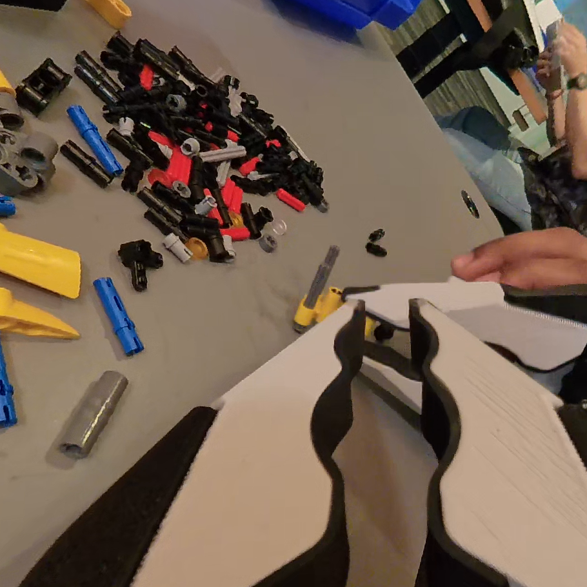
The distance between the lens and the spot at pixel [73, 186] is 18.5 cm.
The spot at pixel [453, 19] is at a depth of 157.2 cm.
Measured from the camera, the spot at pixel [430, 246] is 39.5 cm away.
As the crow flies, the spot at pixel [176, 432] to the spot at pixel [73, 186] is 11.7 cm.
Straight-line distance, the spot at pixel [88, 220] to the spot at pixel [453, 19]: 168.5 cm.
